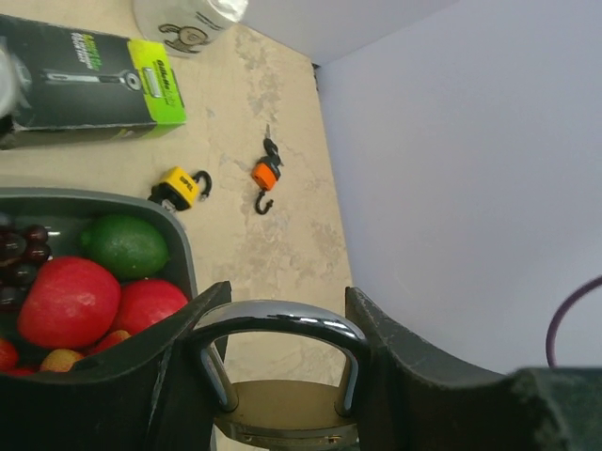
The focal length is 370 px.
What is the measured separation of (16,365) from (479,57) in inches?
32.17

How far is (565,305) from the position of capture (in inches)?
25.53

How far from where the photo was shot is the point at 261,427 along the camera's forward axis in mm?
126

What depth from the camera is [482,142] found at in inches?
27.67

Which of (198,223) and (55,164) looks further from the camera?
(198,223)

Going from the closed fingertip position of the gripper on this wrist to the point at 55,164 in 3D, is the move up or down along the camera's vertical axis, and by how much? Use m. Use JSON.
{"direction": "up", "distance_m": 0.089}

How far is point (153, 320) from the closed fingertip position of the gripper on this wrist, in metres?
0.25

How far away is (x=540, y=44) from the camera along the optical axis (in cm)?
63.6

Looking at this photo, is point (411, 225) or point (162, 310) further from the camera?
point (411, 225)

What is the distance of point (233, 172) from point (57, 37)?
0.28 meters

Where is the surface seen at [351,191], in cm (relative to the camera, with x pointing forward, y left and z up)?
(86.6, -10.4, 8.8)

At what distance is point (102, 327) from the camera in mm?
313

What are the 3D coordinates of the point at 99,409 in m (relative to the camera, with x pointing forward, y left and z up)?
(0.049, 0.028, -0.024)

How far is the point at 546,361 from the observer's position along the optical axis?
672 millimetres

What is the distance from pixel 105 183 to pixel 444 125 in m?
0.62

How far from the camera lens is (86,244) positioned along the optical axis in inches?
13.32

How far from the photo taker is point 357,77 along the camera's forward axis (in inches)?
32.77

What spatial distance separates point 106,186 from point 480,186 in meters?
0.64

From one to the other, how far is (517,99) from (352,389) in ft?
2.39

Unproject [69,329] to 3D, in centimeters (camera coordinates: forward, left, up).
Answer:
(29.1, 19.1, -8.1)

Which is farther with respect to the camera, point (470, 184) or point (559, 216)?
point (470, 184)

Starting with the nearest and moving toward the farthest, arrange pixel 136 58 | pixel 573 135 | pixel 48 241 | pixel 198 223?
pixel 48 241
pixel 136 58
pixel 198 223
pixel 573 135

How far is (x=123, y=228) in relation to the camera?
352mm

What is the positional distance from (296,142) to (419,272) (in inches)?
14.98

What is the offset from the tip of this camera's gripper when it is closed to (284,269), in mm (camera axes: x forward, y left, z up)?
(490, 31, -46)

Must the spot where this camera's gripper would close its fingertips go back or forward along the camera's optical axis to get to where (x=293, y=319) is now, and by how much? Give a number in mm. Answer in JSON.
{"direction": "back", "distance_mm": 52}

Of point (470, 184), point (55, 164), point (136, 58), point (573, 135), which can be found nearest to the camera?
point (55, 164)
